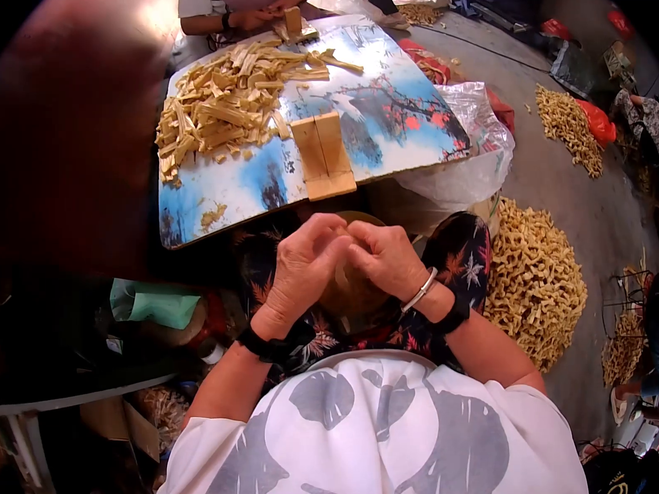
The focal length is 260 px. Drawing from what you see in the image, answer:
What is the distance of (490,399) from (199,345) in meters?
0.81

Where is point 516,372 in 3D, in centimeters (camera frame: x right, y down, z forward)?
(23.8, 15.1, 23.2)

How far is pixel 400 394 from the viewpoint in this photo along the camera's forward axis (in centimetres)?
23.7

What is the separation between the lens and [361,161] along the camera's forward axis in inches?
15.71

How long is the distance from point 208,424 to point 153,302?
0.46 m

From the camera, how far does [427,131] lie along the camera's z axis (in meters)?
0.40

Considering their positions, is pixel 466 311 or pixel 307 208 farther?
pixel 307 208

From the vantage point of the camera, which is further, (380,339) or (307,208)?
(307,208)

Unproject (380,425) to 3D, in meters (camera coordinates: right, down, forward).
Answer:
(0.051, 0.173, 0.204)

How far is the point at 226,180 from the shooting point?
413 mm

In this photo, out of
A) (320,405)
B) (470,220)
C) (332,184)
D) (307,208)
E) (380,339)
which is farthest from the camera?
(307,208)

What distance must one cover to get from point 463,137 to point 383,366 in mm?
412

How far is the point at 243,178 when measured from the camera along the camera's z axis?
1.349 ft

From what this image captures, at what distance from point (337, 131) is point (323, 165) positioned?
6.0cm

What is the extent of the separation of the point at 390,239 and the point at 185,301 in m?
0.62

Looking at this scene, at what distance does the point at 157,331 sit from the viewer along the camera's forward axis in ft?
2.33

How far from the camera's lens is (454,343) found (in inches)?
10.85

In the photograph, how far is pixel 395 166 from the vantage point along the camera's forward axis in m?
0.39

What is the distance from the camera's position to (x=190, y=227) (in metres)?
0.40

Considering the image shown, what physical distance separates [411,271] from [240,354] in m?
0.22

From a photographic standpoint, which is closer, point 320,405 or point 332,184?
point 320,405

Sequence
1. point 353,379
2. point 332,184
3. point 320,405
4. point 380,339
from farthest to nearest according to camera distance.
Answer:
1. point 380,339
2. point 332,184
3. point 353,379
4. point 320,405

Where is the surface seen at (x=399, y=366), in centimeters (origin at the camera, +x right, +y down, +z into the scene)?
(9.4, 15.6, 30.6)
